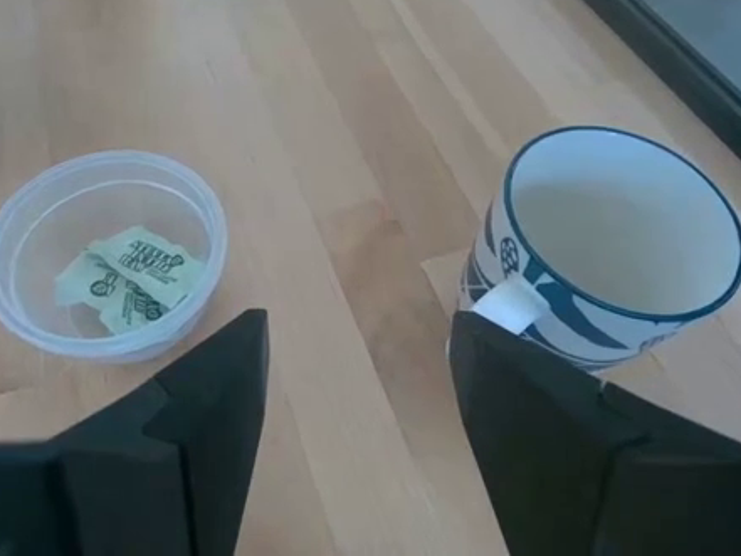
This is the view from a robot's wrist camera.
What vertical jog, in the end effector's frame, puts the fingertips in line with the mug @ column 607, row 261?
It's 1.2 in down in the gripper's frame.
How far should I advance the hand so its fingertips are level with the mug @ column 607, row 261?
Around 4.9 in to go.
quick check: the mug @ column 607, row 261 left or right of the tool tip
Going by the photo, right.
